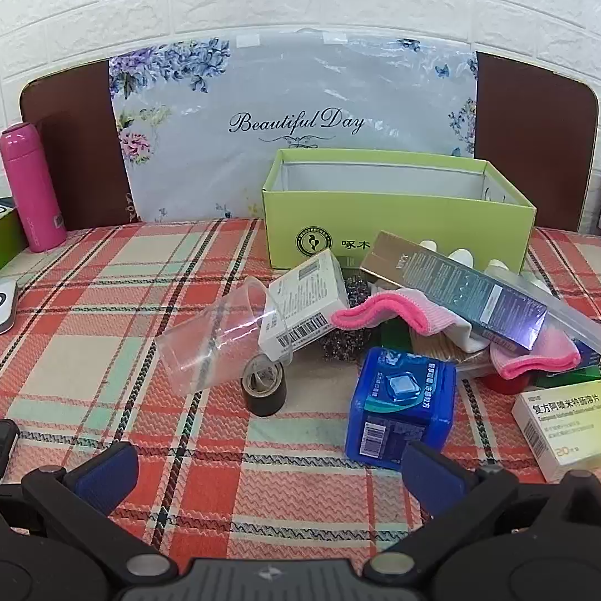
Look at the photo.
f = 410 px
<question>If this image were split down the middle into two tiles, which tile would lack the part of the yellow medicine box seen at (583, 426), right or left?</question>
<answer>left</answer>
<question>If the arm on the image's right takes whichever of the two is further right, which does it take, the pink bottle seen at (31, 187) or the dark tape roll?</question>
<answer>the dark tape roll</answer>
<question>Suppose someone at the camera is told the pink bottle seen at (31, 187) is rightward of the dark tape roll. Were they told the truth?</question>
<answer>no</answer>
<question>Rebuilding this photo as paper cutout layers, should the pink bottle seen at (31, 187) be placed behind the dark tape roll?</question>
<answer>yes</answer>
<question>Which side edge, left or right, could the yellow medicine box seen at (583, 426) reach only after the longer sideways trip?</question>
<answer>left</answer>
